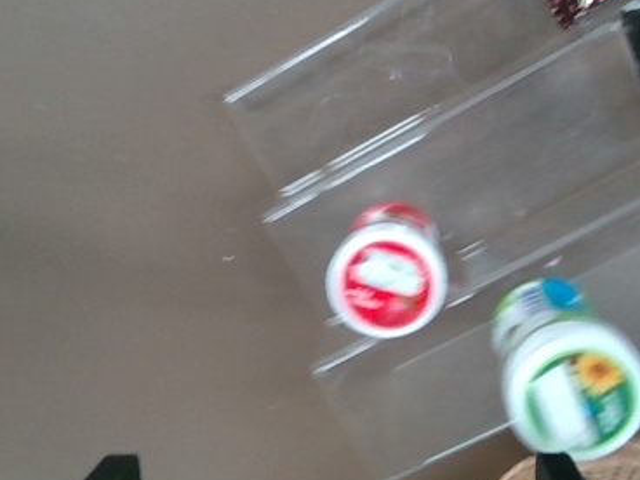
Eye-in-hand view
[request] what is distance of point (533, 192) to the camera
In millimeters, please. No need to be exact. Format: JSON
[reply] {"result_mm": 449}
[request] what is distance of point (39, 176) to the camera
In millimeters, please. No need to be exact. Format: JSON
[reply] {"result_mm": 519}
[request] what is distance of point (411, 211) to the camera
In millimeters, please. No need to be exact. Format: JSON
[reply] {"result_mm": 384}
